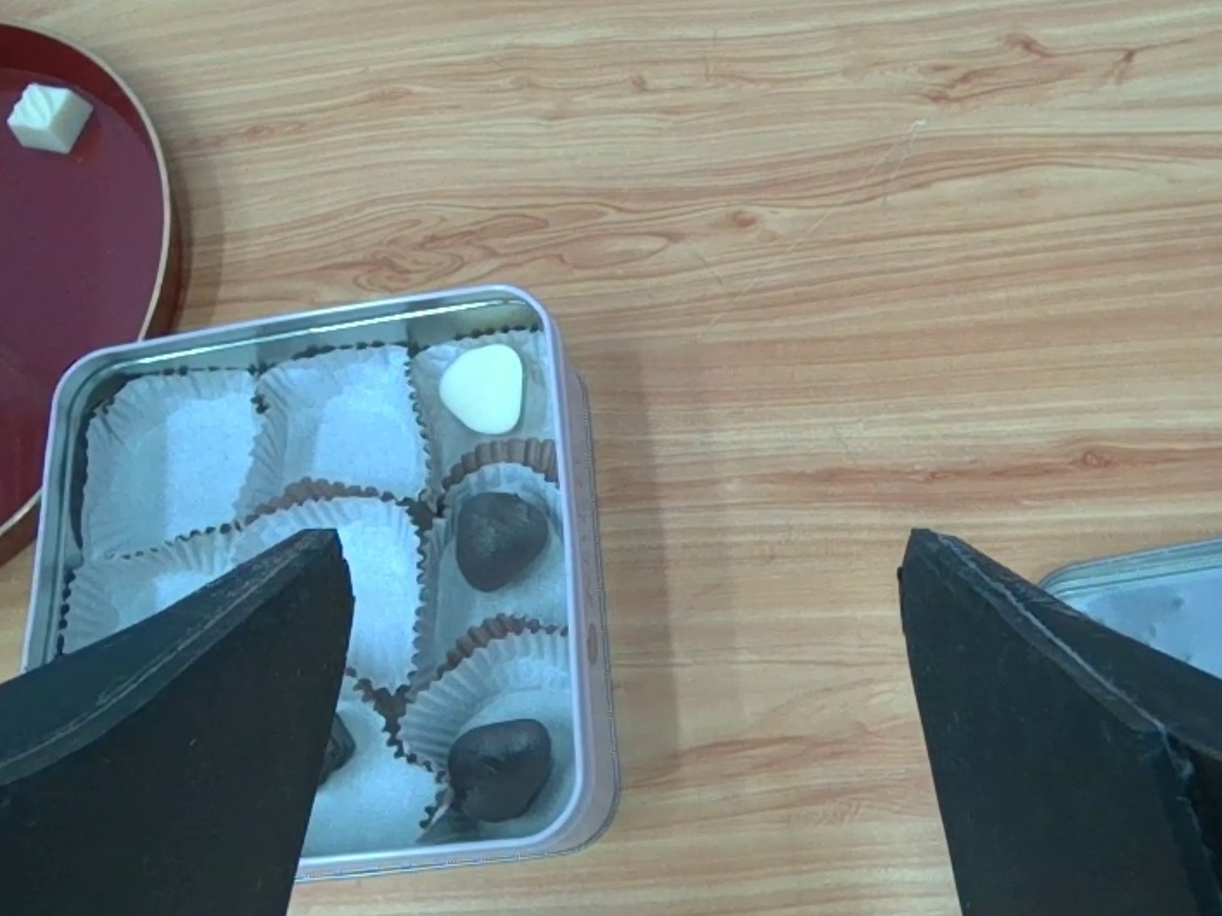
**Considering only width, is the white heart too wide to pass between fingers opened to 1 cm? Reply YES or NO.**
YES

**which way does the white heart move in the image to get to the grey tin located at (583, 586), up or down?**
down

